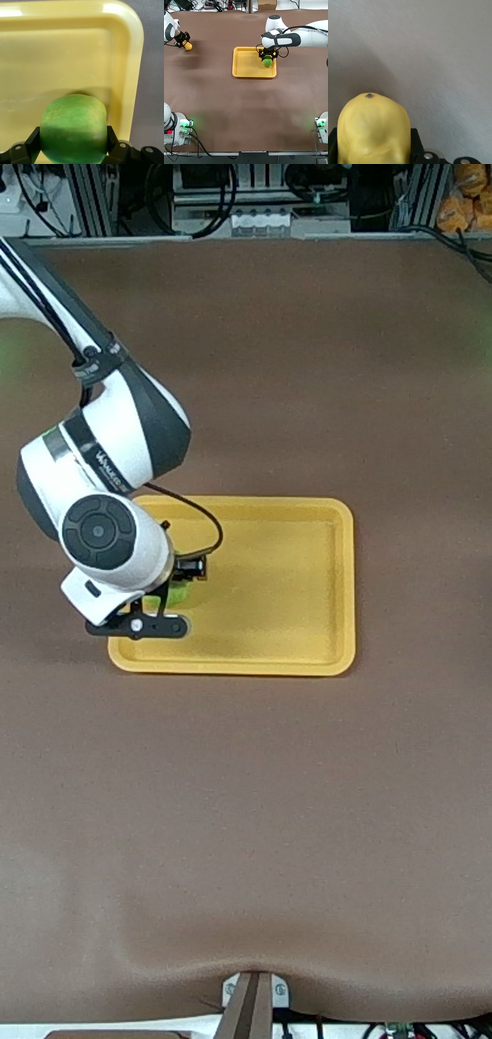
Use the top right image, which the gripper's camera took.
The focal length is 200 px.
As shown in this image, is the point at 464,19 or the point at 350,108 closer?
the point at 350,108

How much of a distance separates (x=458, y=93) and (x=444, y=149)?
0.171ft

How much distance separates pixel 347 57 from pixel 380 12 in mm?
44

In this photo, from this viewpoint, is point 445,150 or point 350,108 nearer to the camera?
point 350,108

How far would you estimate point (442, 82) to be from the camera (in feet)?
0.565

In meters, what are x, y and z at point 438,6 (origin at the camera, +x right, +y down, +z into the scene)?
(0.022, -0.060, 0.159)

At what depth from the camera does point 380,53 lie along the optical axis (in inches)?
6.24

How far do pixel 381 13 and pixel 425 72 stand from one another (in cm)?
5.9

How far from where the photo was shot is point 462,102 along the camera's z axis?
179 mm

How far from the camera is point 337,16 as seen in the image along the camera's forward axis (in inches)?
5.79

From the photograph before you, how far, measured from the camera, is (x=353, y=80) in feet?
0.519

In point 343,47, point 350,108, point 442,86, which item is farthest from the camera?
point 442,86

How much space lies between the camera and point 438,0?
0.158 m

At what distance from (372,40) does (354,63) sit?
2.4 cm

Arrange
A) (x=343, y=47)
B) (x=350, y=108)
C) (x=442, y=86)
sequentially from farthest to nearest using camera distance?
(x=442, y=86)
(x=343, y=47)
(x=350, y=108)

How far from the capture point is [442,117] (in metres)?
0.179

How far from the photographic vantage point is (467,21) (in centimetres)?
16.5

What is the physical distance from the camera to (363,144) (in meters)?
0.116

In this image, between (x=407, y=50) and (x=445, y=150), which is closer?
(x=407, y=50)

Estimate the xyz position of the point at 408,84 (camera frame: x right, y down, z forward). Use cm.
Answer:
(-0.2, 0.2, 16.7)

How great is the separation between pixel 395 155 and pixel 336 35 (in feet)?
0.321

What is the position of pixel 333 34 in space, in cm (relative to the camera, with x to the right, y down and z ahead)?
(-5.9, -3.7, 14.9)

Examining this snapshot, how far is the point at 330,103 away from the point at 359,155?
0.062 metres
